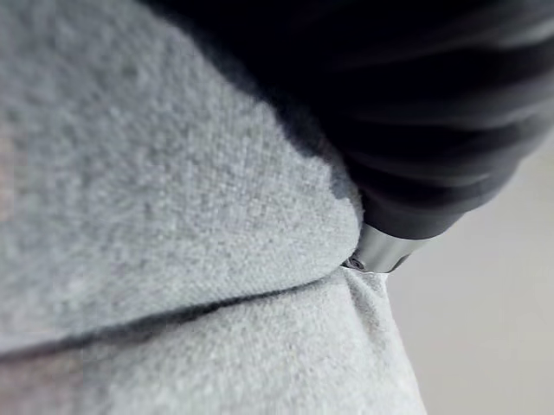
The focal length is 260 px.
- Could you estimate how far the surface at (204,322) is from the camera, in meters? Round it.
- About 0.07 m
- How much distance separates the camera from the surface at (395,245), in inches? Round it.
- About 4 in
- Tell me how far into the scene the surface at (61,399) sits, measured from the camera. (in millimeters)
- About 45 mm
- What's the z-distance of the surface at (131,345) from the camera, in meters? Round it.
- About 0.05 m
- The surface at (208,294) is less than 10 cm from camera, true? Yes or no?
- Yes
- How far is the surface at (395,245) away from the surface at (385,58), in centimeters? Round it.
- About 6 cm
